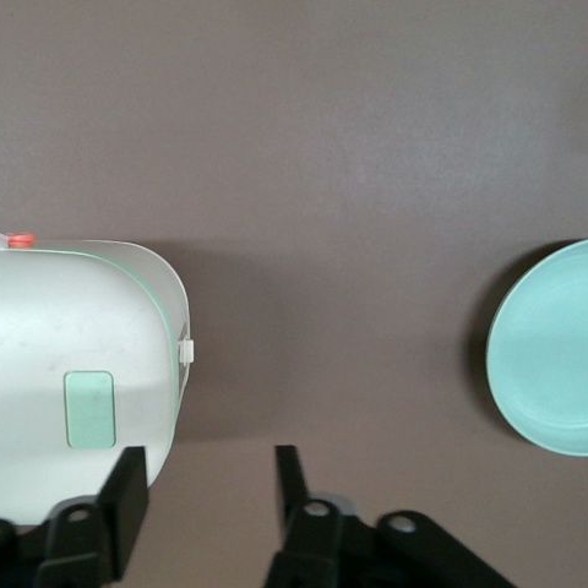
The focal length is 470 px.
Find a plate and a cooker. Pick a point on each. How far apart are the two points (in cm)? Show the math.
Plate: pixel (570, 346), depth ≈ 42.0 cm
Cooker: pixel (7, 392), depth ≈ 24.4 cm
Offset in the image plane ≈ 41.6 cm
Depth offset = 42.0 - 24.4 = 17.6 cm
Distance = √(offset in the image plane² + depth offset²) = √(41.6² + 17.6²) = 45.2 cm
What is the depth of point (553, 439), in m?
0.43
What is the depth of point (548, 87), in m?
0.39
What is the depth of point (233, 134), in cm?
39.8
